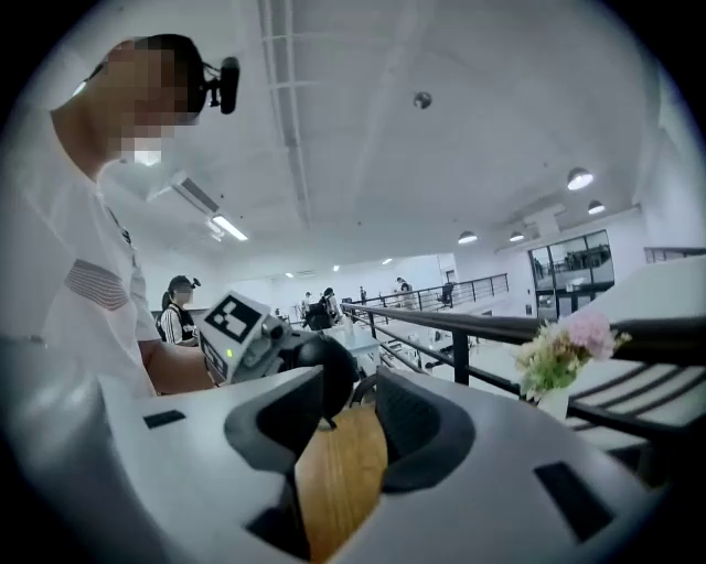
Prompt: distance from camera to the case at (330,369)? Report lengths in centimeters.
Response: About 18.9 cm.

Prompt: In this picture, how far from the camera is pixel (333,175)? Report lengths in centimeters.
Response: About 277.3 cm.

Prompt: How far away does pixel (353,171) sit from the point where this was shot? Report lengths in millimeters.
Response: About 2726 mm.

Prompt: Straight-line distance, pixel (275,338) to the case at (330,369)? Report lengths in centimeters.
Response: About 8.3 cm.

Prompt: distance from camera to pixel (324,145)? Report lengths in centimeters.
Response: About 209.1 cm.

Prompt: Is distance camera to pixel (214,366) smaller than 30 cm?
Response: Yes.

